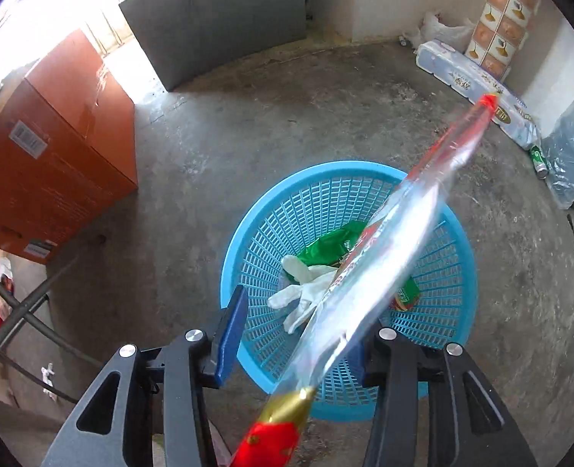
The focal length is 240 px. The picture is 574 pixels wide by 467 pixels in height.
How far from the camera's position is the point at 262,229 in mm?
234

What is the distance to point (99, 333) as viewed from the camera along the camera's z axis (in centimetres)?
41.0

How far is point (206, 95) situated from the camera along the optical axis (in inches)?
23.07

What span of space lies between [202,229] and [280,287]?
23.8 cm

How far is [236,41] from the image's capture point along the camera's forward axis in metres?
0.566

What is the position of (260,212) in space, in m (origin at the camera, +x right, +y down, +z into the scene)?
(-0.025, -0.020, 0.221)

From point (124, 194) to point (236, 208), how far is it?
13.02 inches

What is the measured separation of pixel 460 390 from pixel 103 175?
63.0 cm

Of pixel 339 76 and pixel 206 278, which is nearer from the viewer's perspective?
pixel 206 278

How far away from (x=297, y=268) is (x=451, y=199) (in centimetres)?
39.3

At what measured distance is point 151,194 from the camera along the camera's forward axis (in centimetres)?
49.8

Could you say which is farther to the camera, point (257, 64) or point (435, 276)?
point (257, 64)

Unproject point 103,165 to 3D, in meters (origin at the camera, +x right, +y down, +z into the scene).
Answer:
(-0.411, -0.153, 0.389)

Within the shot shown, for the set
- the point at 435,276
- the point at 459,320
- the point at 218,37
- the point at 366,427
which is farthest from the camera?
the point at 218,37

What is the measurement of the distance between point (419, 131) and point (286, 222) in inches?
18.71

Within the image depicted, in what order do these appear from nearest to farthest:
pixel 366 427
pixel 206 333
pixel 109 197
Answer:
pixel 206 333 < pixel 366 427 < pixel 109 197

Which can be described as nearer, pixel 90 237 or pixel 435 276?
pixel 435 276

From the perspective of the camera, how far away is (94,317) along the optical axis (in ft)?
1.389

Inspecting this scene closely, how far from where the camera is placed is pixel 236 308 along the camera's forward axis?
0.312ft

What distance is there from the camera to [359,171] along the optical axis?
0.224 meters

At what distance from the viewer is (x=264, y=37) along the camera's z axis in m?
0.595

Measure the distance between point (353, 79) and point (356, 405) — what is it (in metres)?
0.734

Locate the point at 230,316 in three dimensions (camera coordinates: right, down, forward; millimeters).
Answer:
(-23, 33, 89)
